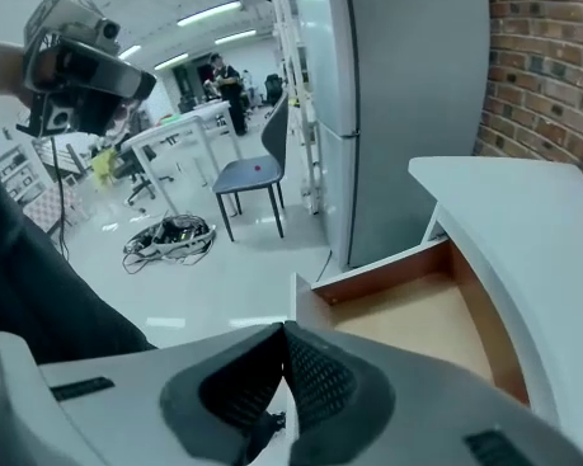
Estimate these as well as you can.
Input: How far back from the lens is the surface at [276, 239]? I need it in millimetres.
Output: 1217mm.
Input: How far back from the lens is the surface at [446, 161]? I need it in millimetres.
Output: 224mm.
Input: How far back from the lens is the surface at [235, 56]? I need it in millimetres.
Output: 3658mm.
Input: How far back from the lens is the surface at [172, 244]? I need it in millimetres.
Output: 1174mm.
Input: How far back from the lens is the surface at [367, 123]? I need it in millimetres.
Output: 480mm.
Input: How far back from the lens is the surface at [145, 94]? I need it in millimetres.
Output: 114mm.
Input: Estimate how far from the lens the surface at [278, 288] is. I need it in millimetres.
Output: 973mm.
